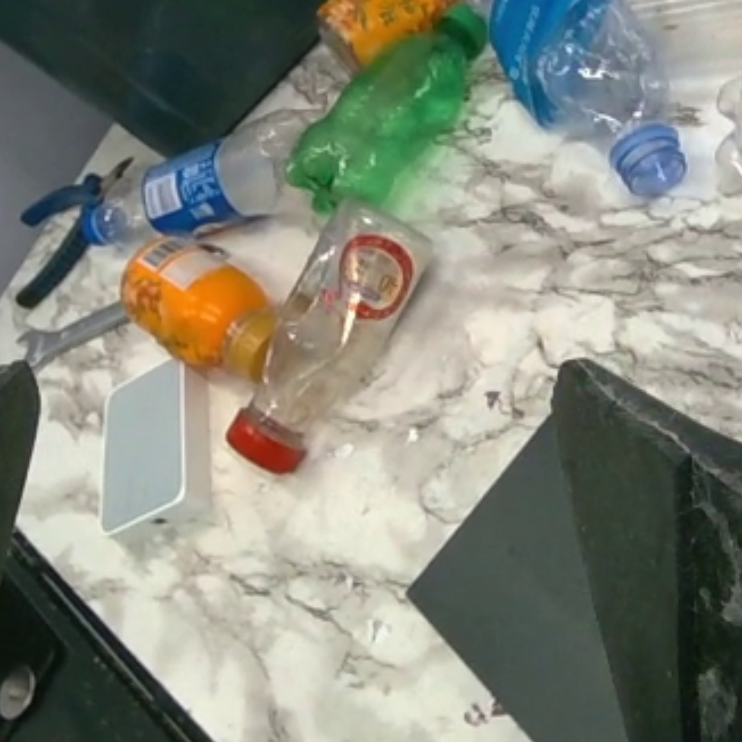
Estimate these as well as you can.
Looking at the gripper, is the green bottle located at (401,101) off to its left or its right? right
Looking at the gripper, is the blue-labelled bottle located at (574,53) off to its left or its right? right
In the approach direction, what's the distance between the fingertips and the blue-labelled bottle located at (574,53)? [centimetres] 29.0 cm
